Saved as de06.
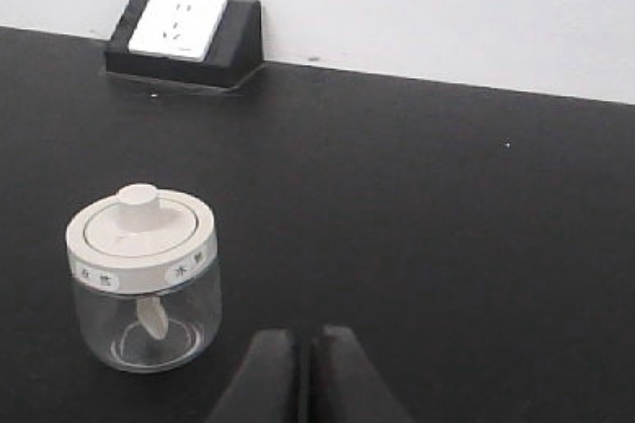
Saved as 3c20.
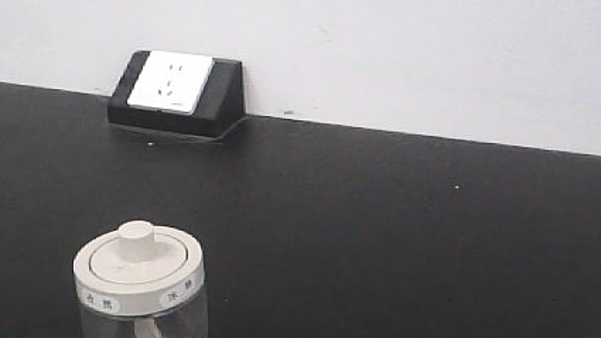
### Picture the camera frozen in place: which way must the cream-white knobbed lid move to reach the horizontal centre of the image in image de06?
right

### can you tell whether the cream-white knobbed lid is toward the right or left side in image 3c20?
left

